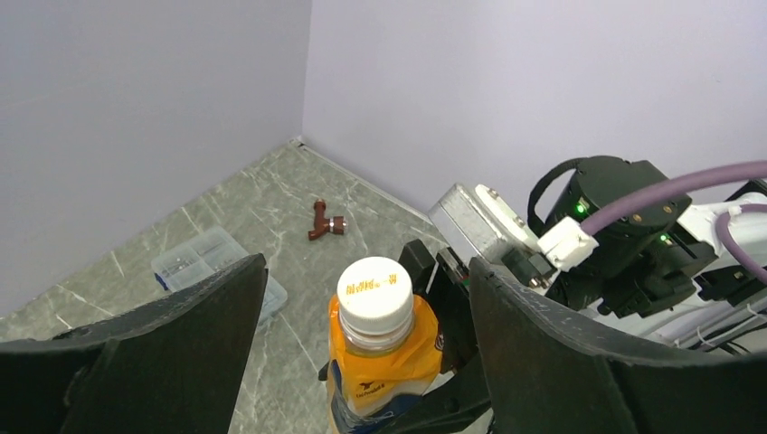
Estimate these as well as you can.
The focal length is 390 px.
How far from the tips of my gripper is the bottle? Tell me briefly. roughly 3.5 cm
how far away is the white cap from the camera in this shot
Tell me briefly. About 15.1 cm from the camera.
